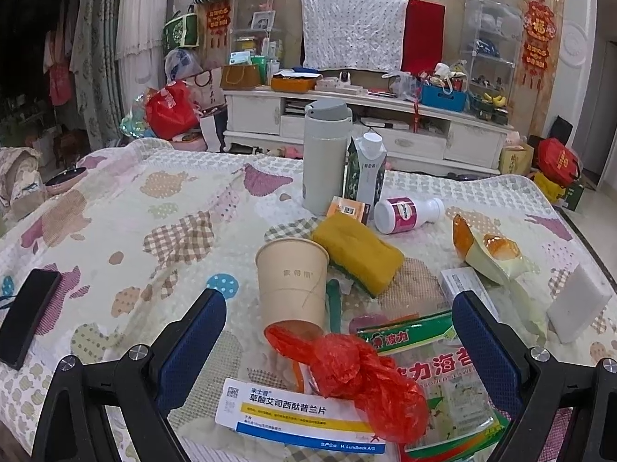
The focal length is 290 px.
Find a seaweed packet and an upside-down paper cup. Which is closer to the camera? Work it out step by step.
Seaweed packet: at (442, 384), depth ≈ 18.6 cm
Upside-down paper cup: at (292, 281), depth ≈ 24.5 cm
Compare the depths: 18.6 < 24.5
Closer to the camera: seaweed packet
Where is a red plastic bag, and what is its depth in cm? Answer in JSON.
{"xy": [367, 384], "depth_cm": 17.4}
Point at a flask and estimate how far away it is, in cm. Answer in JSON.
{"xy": [325, 155], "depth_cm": 40.1}
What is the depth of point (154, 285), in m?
0.267
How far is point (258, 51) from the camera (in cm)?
182.0
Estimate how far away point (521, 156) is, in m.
1.671
